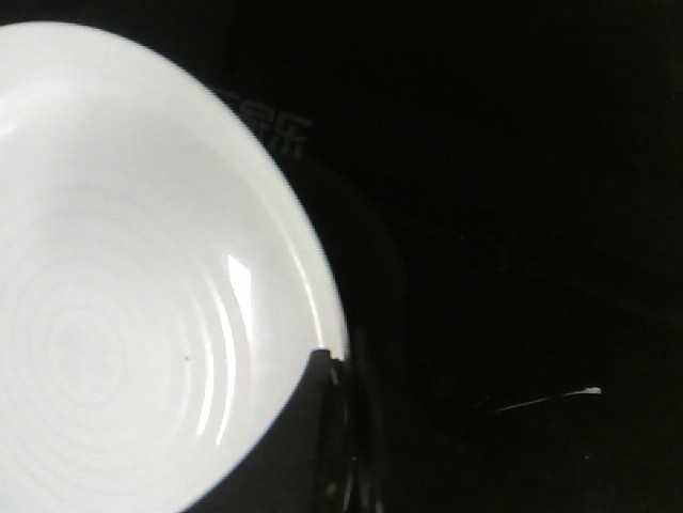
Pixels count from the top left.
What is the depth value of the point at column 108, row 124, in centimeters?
I'd say 14.9 cm.
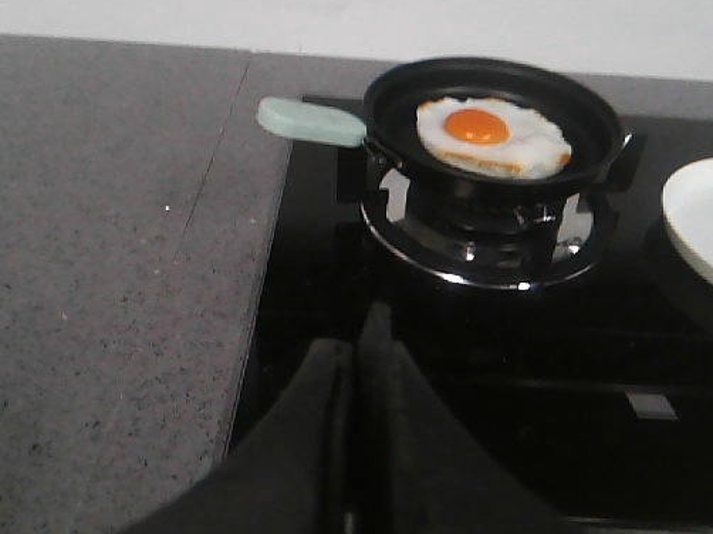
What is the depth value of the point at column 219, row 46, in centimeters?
I'd say 71.4 cm.
